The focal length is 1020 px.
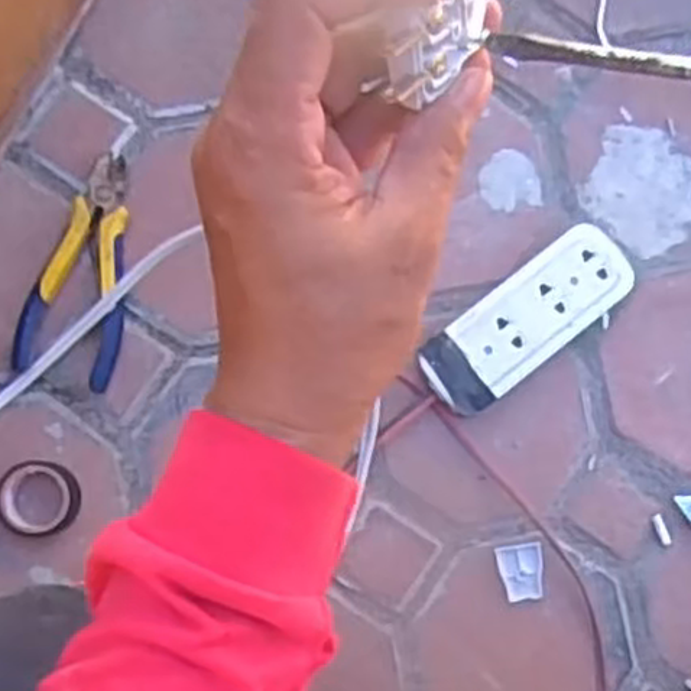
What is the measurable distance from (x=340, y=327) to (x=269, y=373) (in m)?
0.025

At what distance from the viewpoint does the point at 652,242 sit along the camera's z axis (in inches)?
28.46

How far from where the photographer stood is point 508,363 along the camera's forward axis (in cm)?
68.1

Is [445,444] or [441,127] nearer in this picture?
[441,127]

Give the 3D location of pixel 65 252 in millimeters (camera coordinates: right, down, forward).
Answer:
(-185, -61, 702)

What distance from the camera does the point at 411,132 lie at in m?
0.298

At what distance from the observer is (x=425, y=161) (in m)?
0.295

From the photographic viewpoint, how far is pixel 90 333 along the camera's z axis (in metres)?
0.703

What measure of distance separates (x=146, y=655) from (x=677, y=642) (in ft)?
1.651

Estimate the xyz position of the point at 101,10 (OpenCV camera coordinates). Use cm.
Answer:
(-16.8, -23.1, 74.2)

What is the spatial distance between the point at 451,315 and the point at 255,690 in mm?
437

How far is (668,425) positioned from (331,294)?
0.493 m

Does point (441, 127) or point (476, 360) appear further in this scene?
point (476, 360)

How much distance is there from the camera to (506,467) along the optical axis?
2.252 feet

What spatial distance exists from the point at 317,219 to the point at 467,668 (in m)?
0.479

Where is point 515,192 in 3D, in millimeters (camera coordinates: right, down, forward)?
(121, -107, 719)

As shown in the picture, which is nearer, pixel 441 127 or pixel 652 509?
pixel 441 127

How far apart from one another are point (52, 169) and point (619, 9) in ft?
1.367

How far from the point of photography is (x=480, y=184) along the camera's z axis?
28.46 inches

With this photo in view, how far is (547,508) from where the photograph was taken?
27.20 inches

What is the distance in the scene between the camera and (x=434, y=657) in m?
0.676
